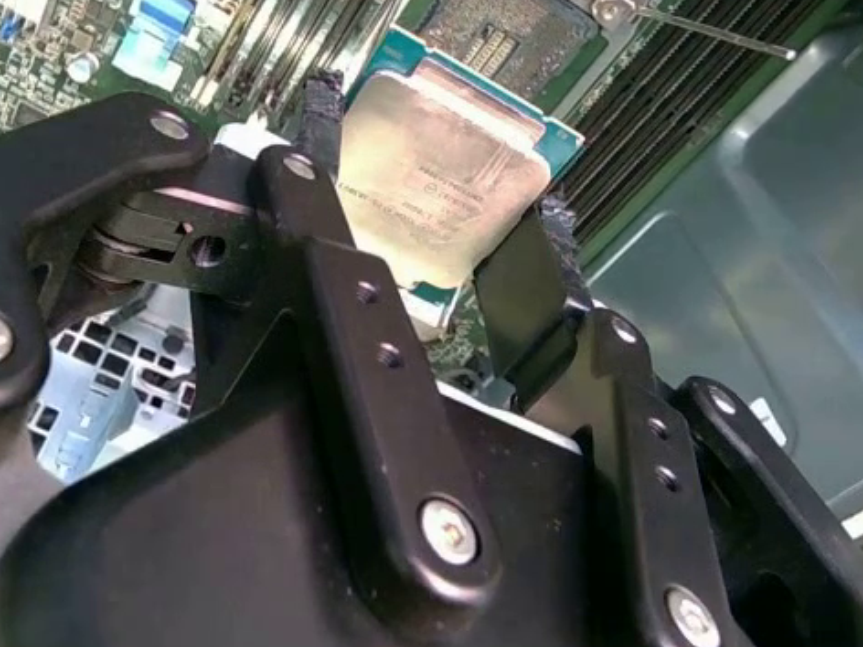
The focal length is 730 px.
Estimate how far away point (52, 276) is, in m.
0.09
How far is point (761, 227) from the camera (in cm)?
23.2
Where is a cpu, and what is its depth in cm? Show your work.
Location: (450, 163)
Edges: (342, 128), (507, 233)
Size in the image = √((507 - 342)² + (233 - 128)²) = 196 px
Actual size ≈ 4.1 cm
Depth = focal length · actual size / size in the image = 730 · 4.1 / 196 = 15.3 cm
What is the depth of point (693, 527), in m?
0.08
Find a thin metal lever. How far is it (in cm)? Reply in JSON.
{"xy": [724, 33], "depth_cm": 24.3}
